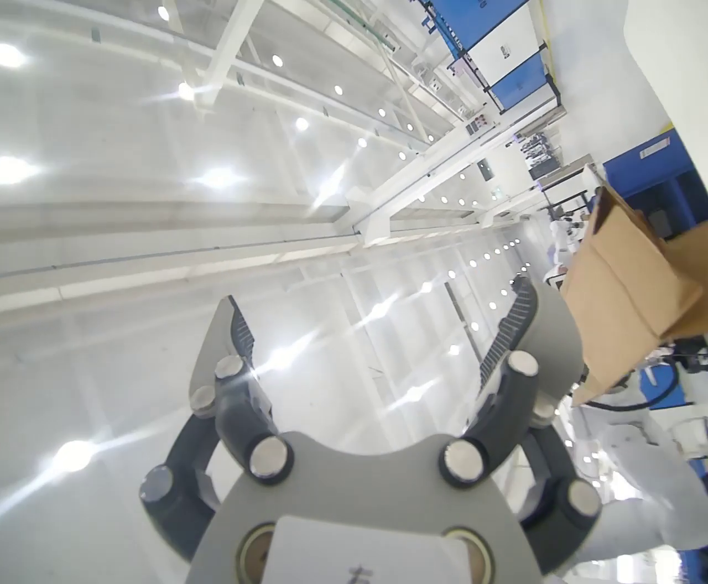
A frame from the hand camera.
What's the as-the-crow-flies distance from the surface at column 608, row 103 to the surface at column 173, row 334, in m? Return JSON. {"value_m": 5.53}
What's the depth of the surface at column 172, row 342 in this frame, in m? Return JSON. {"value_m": 2.80}
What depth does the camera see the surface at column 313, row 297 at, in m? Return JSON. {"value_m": 4.10}
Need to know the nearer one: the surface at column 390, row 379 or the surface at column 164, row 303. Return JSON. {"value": "surface at column 164, row 303"}
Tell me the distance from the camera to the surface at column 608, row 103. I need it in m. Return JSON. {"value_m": 2.79}
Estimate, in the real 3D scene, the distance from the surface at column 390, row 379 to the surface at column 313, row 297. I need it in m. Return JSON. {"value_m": 1.79}
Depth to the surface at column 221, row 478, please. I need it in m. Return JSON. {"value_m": 2.51}
